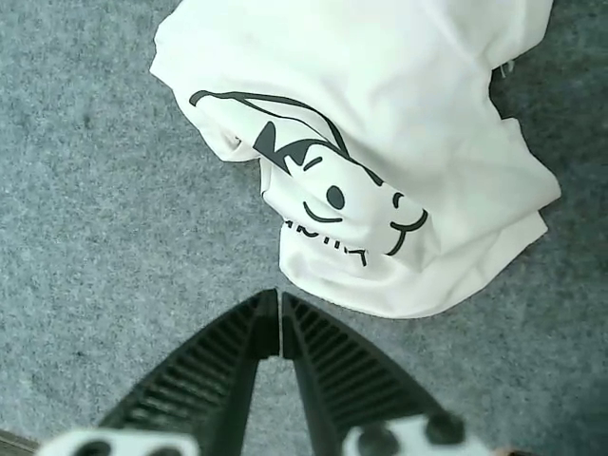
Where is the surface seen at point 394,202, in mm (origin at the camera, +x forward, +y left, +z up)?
(171, -37, 10)

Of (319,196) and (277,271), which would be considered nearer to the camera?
(319,196)

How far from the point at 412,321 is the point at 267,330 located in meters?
0.14

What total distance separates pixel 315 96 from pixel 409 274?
3.90 inches

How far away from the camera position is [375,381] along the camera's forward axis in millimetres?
93

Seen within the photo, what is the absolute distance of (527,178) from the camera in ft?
0.62

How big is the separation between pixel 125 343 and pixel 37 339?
0.238ft

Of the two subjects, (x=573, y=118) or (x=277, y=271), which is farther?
(x=277, y=271)

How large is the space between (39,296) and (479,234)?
0.29 metres

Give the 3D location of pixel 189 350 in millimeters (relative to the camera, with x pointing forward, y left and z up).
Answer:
(103, 27, -29)

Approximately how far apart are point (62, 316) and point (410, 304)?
0.24 meters

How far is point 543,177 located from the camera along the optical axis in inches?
7.33

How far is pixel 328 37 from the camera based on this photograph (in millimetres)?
198

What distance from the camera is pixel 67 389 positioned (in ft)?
0.99

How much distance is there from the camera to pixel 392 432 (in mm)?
75

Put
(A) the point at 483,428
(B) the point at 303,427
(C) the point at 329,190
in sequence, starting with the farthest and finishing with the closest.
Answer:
1. (B) the point at 303,427
2. (A) the point at 483,428
3. (C) the point at 329,190

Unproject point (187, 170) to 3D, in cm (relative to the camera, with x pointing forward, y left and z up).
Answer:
(26.6, 7.1, 3.6)

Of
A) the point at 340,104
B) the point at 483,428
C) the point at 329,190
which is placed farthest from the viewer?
the point at 483,428

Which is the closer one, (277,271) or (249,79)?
(249,79)

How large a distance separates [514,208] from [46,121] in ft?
0.95

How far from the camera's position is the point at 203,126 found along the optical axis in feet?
0.78

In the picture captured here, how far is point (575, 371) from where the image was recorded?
22.1cm

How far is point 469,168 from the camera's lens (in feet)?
0.63
